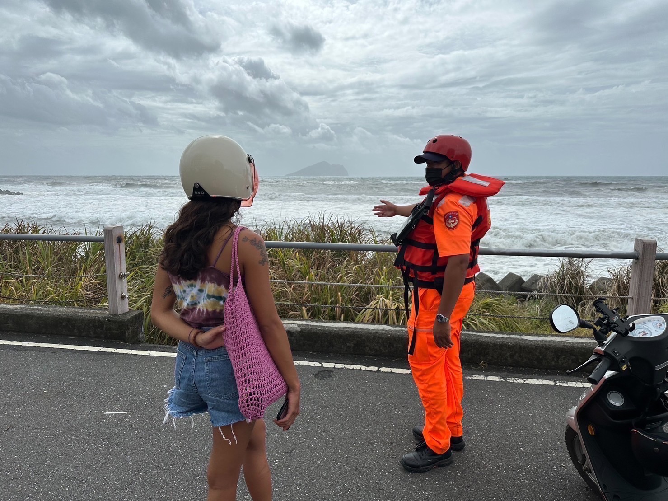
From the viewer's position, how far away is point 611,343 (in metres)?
2.07

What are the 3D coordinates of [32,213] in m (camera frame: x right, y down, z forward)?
(-15.50, -1.88, 23.77)

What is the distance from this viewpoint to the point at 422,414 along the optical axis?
351 centimetres

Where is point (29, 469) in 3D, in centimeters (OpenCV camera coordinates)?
(-185, 133, 281)

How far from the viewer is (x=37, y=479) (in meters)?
2.71

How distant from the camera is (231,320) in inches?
65.4

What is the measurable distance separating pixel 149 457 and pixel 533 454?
246 centimetres

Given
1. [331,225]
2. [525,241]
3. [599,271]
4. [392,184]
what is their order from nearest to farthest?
1. [331,225]
2. [599,271]
3. [525,241]
4. [392,184]

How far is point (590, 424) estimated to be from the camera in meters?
2.28

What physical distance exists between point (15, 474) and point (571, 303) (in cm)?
734

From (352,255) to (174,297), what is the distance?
15.6ft

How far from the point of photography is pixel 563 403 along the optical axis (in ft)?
12.1

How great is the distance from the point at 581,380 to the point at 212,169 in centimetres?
385

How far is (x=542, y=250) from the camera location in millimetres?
4398

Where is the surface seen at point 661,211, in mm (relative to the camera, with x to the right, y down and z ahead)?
(18289, -2169, 25844)

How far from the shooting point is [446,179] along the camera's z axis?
2711 millimetres

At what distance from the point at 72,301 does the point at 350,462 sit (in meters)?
4.35

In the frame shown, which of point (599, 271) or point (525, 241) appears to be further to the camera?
point (525, 241)

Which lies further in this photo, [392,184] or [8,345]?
[392,184]

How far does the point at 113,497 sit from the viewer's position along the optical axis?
2.57 m

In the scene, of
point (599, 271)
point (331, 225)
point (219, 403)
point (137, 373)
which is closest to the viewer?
point (219, 403)

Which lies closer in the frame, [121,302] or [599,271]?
[121,302]

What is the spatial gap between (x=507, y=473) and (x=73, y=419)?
3013 millimetres
